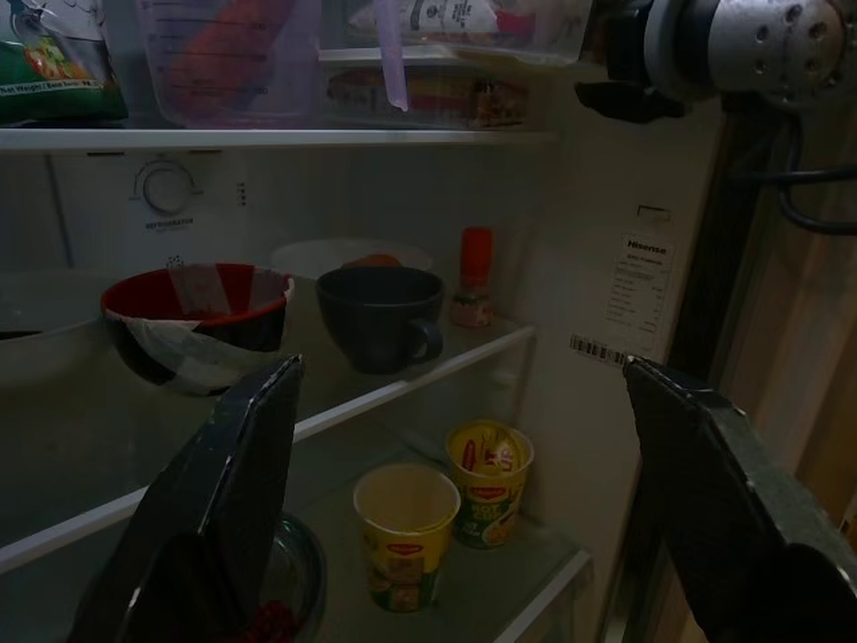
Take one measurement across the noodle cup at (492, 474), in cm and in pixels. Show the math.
Actual size ≈ 12.0 cm
Opposite edges: (486, 419), (500, 544)
Apparent size = √((500 - 486)² + (544 - 419)²) = 126 px
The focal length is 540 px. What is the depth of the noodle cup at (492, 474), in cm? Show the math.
Depth = focal length × actual size / apparent size = 540 × 12.0 / 126 = 51.4 cm
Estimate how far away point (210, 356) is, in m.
0.332
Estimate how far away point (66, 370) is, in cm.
35.8
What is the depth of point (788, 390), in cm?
38.1
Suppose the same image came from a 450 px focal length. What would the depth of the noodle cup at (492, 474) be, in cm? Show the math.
Depth = focal length × actual size / apparent size = 450 × 12.0 / 126 = 42.9 cm
